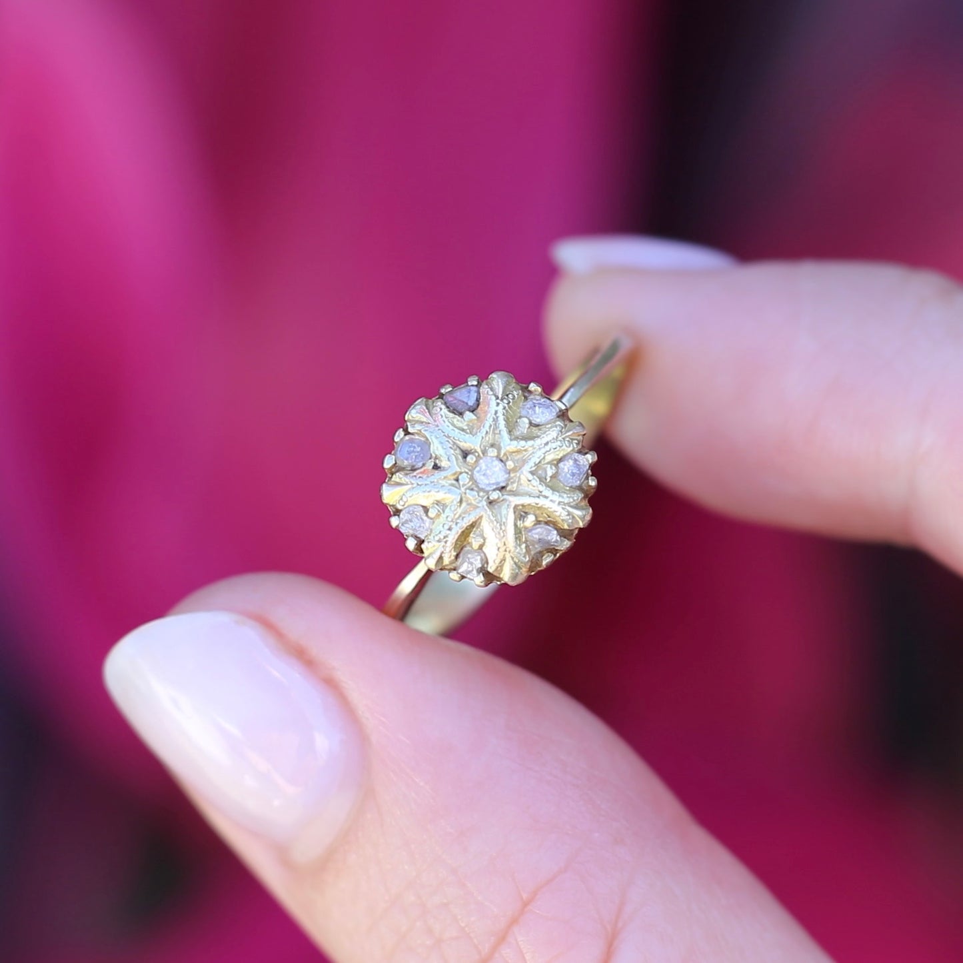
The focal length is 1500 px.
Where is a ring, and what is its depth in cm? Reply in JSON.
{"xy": [494, 484], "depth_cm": 7.1}
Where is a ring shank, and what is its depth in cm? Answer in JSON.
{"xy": [466, 597], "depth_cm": 9.0}
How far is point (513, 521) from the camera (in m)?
0.071
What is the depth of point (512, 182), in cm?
10.6
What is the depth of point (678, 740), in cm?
10.4
